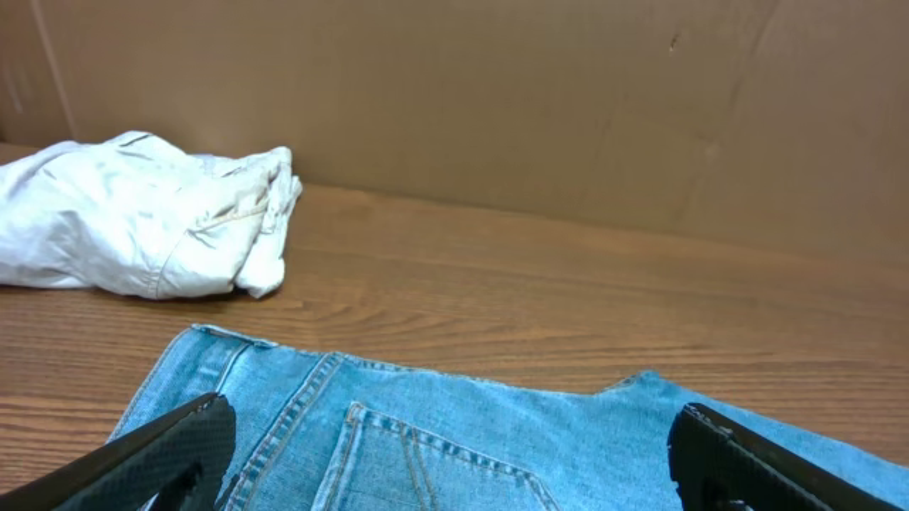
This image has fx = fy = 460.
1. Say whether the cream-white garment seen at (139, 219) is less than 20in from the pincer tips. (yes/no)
Yes
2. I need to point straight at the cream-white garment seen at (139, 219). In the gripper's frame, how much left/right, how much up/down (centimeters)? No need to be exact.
left 25 and down 6
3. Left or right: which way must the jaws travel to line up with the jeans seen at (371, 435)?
left
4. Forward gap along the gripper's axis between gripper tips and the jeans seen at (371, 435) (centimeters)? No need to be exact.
13
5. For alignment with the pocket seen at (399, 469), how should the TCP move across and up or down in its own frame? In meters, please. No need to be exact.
left 0.03 and down 0.15
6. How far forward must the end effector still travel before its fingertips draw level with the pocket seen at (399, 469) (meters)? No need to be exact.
0.11
